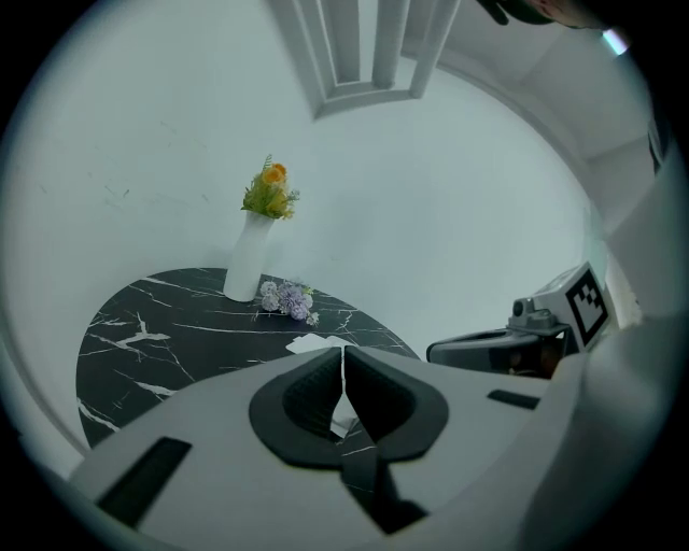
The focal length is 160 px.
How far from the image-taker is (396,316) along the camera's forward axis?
0.756 metres

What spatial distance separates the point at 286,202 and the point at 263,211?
7.4 cm

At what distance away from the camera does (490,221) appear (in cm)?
66.7

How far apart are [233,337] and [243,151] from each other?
0.614 meters

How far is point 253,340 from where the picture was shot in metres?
0.279

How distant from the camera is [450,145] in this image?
0.656 metres

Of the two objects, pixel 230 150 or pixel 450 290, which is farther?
pixel 450 290

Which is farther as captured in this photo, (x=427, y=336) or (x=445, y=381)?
(x=427, y=336)

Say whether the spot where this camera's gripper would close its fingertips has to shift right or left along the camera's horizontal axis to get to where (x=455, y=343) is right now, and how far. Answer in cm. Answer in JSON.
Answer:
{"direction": "right", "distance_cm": 9.9}

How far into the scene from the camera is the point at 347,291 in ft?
2.549

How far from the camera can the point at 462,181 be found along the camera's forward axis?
2.190ft

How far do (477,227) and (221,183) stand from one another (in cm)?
113.1

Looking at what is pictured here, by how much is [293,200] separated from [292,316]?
330mm

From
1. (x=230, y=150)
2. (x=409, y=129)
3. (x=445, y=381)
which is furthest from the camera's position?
(x=409, y=129)

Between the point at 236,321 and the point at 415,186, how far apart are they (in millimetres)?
880

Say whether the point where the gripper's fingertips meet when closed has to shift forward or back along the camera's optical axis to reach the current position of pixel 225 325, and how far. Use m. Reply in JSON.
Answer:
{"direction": "forward", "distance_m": 0.170}

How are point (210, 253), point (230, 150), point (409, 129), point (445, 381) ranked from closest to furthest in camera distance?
point (445, 381) < point (230, 150) < point (210, 253) < point (409, 129)

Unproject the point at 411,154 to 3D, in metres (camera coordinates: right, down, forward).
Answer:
(0.350, -0.606, 0.689)

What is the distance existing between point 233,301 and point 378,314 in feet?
2.027

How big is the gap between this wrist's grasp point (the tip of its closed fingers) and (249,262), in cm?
38.4

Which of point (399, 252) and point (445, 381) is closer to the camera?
point (445, 381)

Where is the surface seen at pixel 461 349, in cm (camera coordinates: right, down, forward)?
(10.8, 7.1, 12.1)

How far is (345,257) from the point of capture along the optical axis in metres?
0.769

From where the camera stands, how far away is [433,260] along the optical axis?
28.28 inches

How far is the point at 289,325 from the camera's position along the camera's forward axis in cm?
39.0

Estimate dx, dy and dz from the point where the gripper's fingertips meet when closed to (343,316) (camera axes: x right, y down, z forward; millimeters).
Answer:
(-7, 115, 483)

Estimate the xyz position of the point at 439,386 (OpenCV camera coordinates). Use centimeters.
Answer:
(3.9, 4.7, 5.2)
